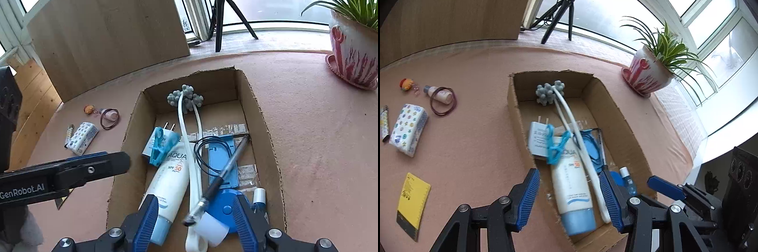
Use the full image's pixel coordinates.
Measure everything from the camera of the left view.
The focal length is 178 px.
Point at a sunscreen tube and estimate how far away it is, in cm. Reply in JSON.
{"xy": [169, 183], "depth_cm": 20.0}
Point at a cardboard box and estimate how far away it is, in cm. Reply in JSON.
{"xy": [266, 137], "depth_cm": 17.4}
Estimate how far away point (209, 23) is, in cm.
46.8
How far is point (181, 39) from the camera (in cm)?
42.0
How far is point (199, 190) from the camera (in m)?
0.193
